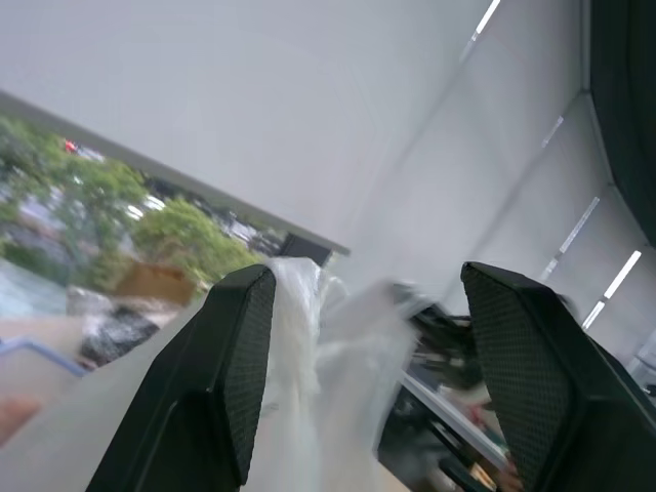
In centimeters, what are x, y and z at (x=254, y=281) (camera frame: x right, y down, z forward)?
(-1.6, 0.7, 8.5)

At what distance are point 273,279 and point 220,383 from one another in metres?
0.042

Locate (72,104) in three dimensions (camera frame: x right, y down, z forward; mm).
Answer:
(-446, -251, 691)

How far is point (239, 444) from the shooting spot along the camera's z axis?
68 mm

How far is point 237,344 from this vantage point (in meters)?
0.067

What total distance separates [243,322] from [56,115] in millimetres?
799

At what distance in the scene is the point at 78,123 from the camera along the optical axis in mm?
713

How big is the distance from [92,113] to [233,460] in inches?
32.36

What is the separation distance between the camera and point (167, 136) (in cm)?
82.0

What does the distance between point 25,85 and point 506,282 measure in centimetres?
80.5

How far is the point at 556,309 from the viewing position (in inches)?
2.85

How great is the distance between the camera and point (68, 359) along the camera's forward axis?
474 mm

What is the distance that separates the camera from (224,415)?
63 millimetres

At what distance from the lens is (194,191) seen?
2.989 feet

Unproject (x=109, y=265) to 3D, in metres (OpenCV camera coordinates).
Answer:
(-0.580, 0.049, 1.058)

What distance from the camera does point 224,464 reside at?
67mm
